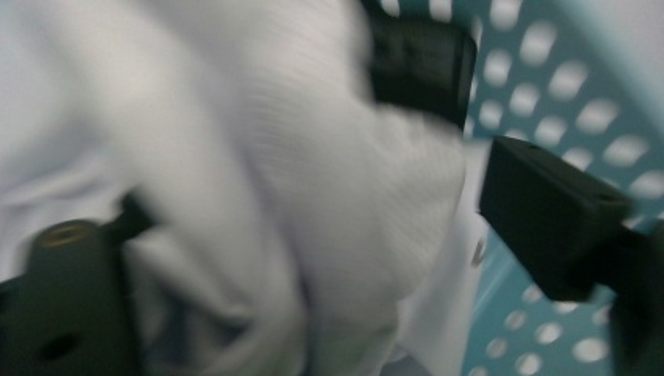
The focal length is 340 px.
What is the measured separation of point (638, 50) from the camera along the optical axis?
203 millimetres

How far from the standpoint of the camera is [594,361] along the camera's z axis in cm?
17.5

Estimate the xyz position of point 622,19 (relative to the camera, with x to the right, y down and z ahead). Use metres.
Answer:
(0.173, -0.101, 0.201)

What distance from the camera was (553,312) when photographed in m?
0.174

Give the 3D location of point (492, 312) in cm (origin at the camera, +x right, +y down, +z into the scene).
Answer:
(7.9, 6.1, 16.7)

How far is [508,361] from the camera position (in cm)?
16.7

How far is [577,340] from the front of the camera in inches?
6.89

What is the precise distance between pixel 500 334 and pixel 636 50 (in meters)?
0.187

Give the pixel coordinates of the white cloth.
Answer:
[313,195]

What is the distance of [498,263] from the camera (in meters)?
0.170

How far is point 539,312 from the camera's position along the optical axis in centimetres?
17.3

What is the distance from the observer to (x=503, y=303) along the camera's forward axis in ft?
0.553
